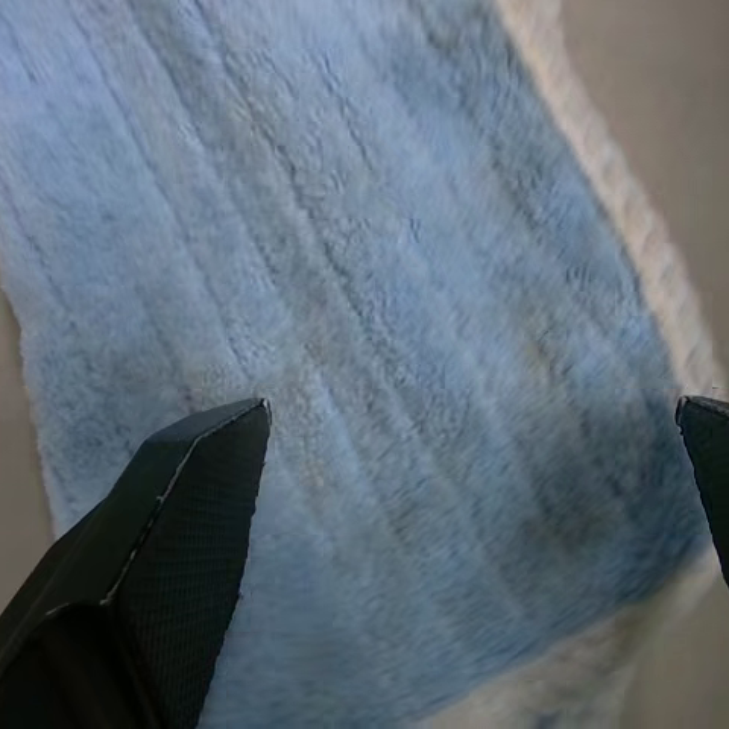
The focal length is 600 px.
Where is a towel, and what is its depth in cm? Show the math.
Position in the image: (362, 213)
Edges: (25, 363), (714, 363)
Span in pixels = 714 - 25 = 689 px
True span: about 12.2 cm
Depth = focal length * true span / span in pixels = 600 * 12.2 / 689 = 10.6 cm
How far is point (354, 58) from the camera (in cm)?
10.7
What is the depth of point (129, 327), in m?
0.103
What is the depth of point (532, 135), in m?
0.109
